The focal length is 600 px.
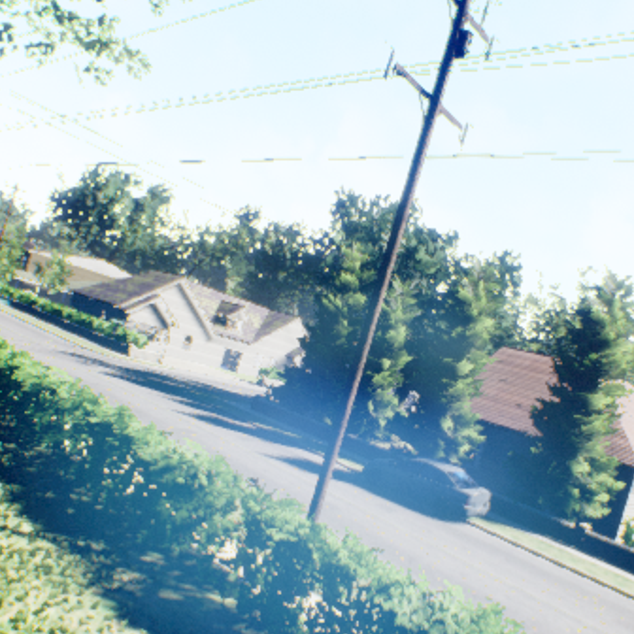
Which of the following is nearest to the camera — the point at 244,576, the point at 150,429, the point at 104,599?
the point at 104,599

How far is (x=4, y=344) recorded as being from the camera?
61.3 ft

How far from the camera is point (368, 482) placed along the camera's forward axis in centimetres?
2233

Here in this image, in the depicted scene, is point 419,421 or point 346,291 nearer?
point 419,421

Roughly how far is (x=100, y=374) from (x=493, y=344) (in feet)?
76.6

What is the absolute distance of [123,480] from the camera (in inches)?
453

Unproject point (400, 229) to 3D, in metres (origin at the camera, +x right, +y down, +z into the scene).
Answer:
(1.50, -1.45, 10.55)

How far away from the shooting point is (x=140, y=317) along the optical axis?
5708cm

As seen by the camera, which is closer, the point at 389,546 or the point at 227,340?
the point at 389,546

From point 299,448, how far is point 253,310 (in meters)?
46.0

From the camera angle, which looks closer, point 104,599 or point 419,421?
point 104,599

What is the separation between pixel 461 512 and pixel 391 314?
43.7 feet

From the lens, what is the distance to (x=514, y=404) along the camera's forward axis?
29.2m

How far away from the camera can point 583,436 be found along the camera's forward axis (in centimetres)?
2269

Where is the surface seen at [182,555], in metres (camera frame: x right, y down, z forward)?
(-2.38, 4.33, 10.73)

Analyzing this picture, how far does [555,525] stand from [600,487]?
2.31 meters

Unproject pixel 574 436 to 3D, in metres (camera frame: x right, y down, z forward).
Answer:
(10.21, 4.78, 22.51)

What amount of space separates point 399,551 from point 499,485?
1473 centimetres

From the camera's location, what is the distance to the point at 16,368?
1654 centimetres

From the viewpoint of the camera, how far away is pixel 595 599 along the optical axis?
14.7m

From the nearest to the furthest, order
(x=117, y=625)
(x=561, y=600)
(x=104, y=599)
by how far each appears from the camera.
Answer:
(x=117, y=625), (x=104, y=599), (x=561, y=600)

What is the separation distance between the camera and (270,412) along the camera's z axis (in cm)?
3418

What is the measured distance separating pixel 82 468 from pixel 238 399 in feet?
85.2
